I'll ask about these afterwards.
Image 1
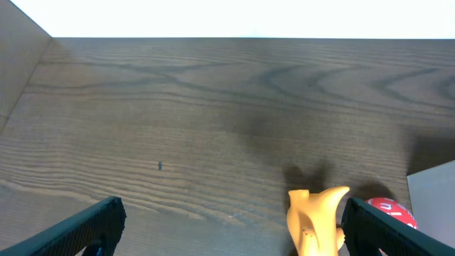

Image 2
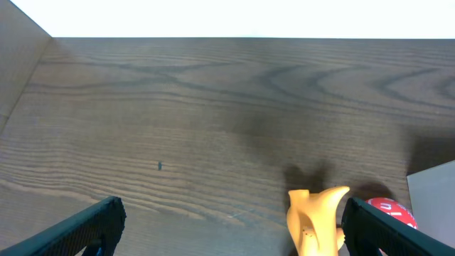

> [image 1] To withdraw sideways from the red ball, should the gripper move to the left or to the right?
left
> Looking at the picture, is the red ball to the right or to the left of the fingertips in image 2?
right
